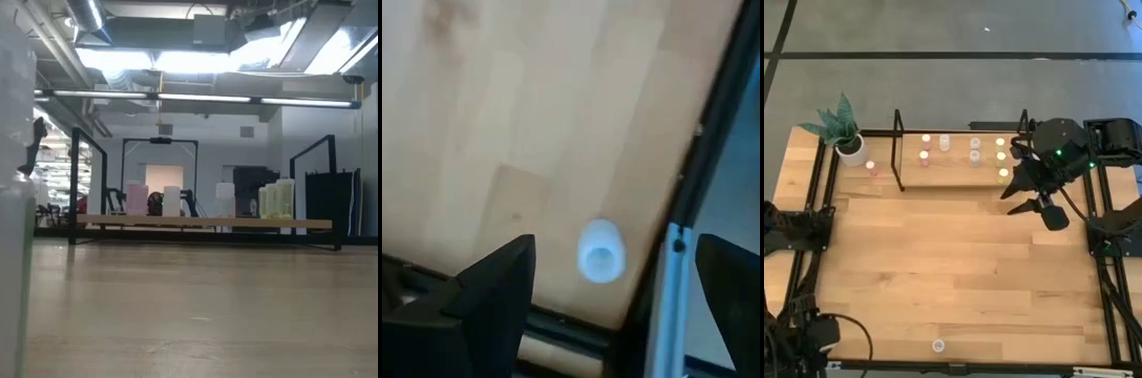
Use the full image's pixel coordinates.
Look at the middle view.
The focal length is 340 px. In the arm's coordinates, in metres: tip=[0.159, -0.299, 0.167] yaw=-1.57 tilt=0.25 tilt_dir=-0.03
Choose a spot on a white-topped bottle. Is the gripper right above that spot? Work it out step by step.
White-topped bottle: at (600, 250)
Spot straight below the gripper: (593, 194)
Error right in the image ≈ 0.002 m
Error up in the image ≈ -0.031 m
Image right, in the arm's axes = (cos(yaw), sin(yaw)) = (cos(-1.57), sin(-1.57)) = (0.001, -1.000)
Image up, in the arm's axes = (-sin(yaw), cos(yaw)) = (1.000, 0.001)
Move = error right × image right + error up × image up = 0.002 × (0.001, -1.000) + (-0.031) × (1.000, 0.001) = (-0.031, -0.002) m
Target = tip + move = (0.159, -0.299) + (-0.031, -0.002) = (0.128, -0.301) m
Length of the move = √((-0.031)² + (-0.002)²) = 0.031 m
Lined up (within 0.02 m)? 0.031 ≥ 0.02, so no
